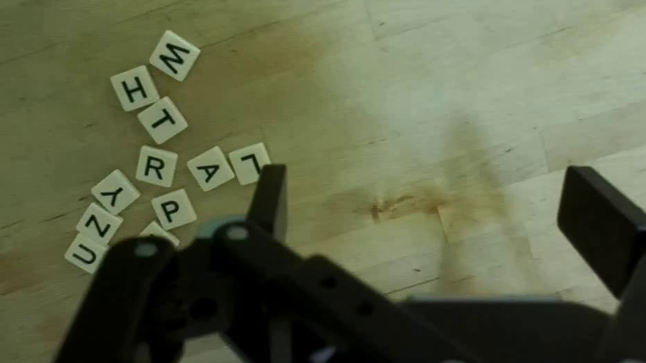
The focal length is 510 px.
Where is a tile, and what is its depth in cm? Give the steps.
Position in the image: (131, 82)
Endpoints: (127, 70), (142, 106)
Apparent span = sqrt((142 - 127)^2 + (106 - 70)^2) = 39 px
True span ≈ 1.9 cm
Distance = focal length * true span / apparent span = 510 * 1.9 / 39 = 24.8 cm
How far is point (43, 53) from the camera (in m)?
0.25
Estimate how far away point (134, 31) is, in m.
0.25
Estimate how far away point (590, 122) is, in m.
0.26
